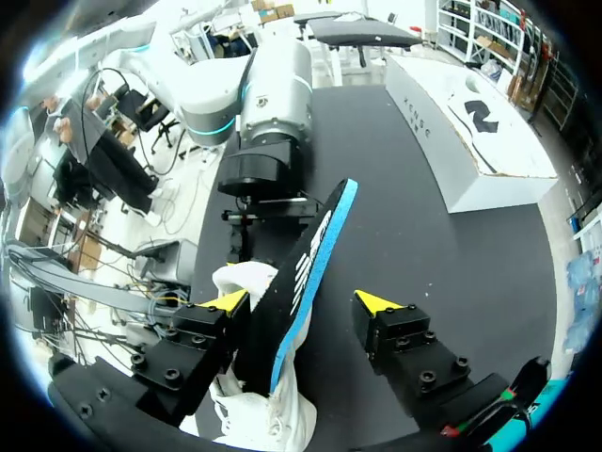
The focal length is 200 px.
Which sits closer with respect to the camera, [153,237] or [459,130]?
[459,130]

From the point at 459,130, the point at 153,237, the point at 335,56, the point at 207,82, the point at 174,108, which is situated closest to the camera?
the point at 459,130

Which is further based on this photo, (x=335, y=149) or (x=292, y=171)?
(x=335, y=149)

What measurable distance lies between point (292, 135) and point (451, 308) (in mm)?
302

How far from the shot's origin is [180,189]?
154.7 cm

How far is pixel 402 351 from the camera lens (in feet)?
0.210

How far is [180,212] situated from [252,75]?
1.539 meters

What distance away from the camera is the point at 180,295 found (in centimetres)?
88.5

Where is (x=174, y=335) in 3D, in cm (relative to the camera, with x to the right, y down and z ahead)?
(-6.1, 5.4, 6.9)

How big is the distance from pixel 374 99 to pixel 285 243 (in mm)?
390

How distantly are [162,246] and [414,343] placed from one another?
102.9 cm

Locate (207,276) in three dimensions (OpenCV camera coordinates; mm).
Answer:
(-151, 86, 283)

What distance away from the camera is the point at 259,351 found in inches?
4.13

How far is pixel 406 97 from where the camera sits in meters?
0.304

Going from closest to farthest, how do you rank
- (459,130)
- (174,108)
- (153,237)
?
(459,130), (174,108), (153,237)

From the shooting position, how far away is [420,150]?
11.78 inches

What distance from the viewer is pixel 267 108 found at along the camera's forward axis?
20.6 centimetres

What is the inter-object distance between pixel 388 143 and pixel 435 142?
93 mm

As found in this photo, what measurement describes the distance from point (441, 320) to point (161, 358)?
0.280 metres

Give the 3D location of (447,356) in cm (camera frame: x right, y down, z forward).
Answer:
(5.9, 5.5, 5.1)

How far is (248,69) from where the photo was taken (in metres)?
0.216

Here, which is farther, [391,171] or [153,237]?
[153,237]

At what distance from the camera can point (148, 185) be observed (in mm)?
1522
